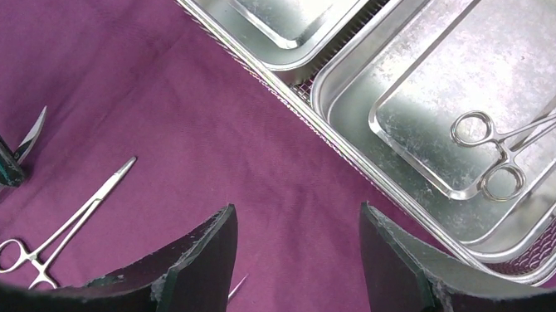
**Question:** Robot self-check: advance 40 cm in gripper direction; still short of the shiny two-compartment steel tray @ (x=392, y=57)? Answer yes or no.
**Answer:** No.

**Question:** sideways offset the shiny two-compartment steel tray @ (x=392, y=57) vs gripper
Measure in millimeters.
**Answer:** 70 mm to the right, approximately.

